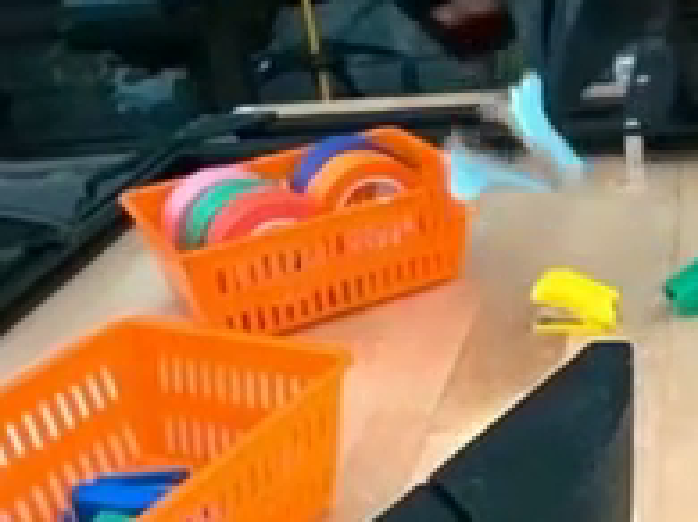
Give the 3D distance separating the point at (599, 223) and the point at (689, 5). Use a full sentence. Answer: Between the point at (599, 223) and the point at (689, 5), the distance is 170 mm.
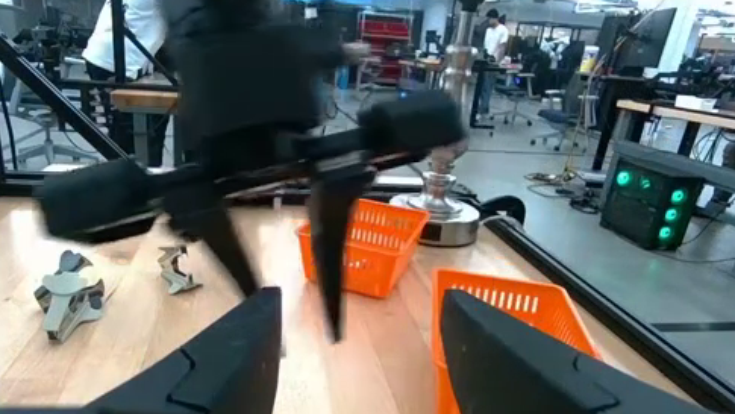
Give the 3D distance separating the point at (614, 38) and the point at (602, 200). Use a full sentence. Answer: Between the point at (614, 38) and the point at (602, 200), the distance is 1188 mm.
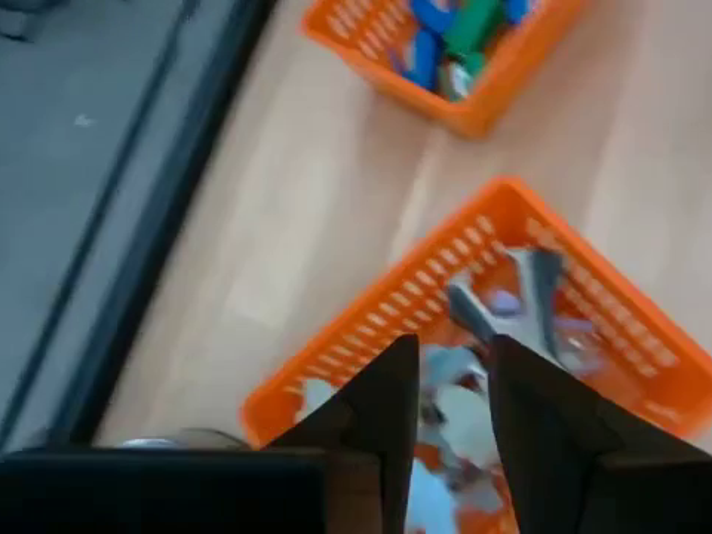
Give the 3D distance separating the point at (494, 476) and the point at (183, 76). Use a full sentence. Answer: Between the point at (494, 476) and the point at (183, 76), the distance is 1753 mm.
